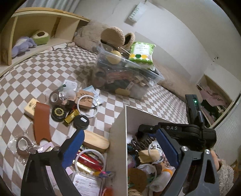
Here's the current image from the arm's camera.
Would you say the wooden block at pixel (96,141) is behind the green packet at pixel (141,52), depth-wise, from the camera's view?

no

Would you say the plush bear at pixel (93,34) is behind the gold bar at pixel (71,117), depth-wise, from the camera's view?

yes

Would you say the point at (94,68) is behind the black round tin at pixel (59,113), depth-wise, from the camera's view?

yes

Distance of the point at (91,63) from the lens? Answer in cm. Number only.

59.2

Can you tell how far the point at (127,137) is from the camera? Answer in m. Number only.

0.315

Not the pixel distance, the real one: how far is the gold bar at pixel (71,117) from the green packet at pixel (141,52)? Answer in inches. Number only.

14.9

